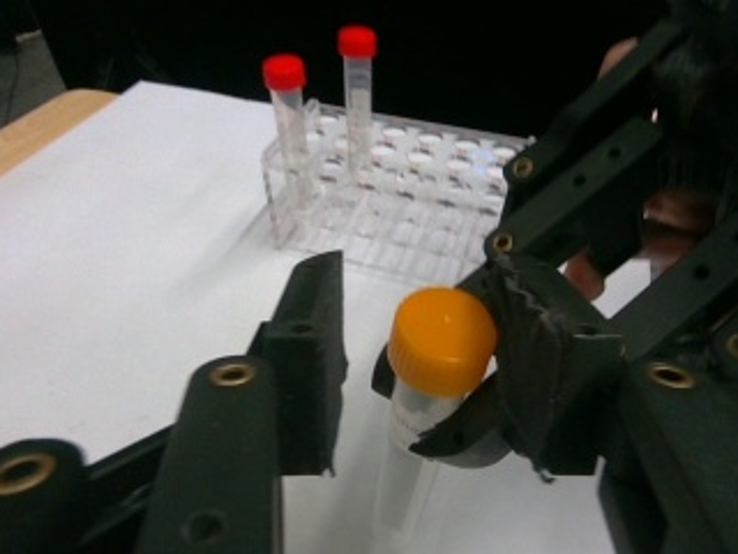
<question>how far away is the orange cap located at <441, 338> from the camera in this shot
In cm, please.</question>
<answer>9.7</answer>
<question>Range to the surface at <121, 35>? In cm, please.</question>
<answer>125.8</answer>
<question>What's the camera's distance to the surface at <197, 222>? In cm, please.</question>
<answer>37.0</answer>
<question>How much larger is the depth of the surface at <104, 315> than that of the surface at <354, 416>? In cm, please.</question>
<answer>4.7</answer>
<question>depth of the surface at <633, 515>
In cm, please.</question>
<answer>6.4</answer>
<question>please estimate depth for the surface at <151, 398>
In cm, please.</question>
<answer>26.8</answer>
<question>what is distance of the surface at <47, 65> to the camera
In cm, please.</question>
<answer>198.1</answer>
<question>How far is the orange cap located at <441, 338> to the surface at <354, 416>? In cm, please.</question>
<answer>17.6</answer>
